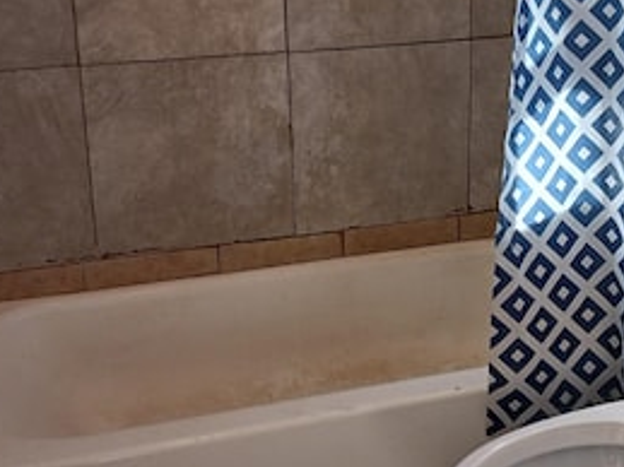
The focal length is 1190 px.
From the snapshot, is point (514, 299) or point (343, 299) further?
point (343, 299)

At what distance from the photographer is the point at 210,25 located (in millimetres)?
2544

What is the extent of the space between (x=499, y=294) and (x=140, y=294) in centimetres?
84

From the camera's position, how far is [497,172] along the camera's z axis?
287 centimetres

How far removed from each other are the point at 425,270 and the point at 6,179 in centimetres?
97

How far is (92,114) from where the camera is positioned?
2561mm

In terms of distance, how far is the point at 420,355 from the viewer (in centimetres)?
289

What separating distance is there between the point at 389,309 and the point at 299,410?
0.66m

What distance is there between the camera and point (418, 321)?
2.89 metres

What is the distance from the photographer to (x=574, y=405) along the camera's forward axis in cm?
238

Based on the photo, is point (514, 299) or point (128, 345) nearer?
point (514, 299)

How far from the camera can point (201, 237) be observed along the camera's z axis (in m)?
2.73

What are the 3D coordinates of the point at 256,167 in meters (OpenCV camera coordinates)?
(-0.12, -0.15, 2.69)

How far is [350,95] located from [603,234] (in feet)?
2.32

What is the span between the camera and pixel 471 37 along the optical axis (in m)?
2.70

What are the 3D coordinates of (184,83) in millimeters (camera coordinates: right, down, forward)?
(-270, -323, 2579)

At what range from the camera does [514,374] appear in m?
2.30

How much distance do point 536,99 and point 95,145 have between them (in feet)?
3.20

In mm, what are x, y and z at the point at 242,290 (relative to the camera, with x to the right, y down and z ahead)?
(-155, 127, 2753)

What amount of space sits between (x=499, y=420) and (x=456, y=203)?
2.29ft
